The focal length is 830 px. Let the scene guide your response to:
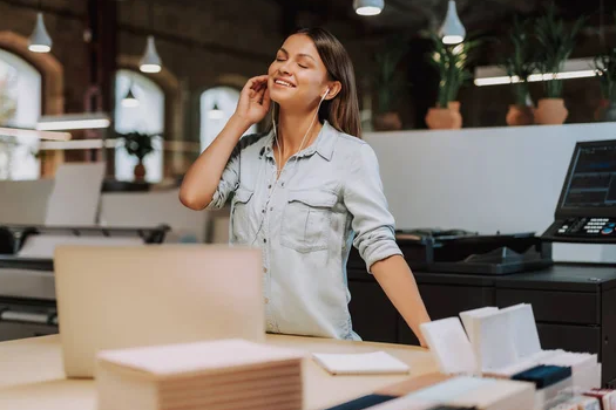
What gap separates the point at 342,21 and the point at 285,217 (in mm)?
9208

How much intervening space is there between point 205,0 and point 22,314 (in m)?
8.04

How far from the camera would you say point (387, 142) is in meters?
4.22

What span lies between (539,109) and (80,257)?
3.14 m

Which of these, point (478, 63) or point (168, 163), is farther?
point (168, 163)

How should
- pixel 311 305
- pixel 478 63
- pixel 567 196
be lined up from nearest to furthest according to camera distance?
pixel 311 305 → pixel 567 196 → pixel 478 63

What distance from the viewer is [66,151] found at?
37.4ft

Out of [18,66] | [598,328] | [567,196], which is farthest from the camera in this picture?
[18,66]

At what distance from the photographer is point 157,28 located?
11967mm

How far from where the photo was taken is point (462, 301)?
10.4ft

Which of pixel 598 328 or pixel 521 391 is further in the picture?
pixel 598 328

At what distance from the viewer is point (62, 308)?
4.47 ft

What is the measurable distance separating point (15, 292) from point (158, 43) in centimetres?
743

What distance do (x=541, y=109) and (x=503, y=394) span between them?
3118 millimetres

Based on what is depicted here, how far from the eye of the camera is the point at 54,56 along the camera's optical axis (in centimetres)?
1122

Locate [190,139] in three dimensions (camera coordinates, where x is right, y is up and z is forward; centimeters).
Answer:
(-173, 96, 1227)

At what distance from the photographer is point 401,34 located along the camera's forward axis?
9.91 m

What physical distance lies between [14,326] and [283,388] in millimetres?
4365

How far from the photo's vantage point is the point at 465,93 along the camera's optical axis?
8.31 m

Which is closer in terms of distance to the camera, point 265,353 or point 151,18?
point 265,353

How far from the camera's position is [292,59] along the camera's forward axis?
6.92ft

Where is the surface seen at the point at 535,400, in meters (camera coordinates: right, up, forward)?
(0.33, -0.29, 1.23)

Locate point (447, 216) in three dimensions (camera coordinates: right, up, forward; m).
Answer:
(0.68, -0.05, 4.05)
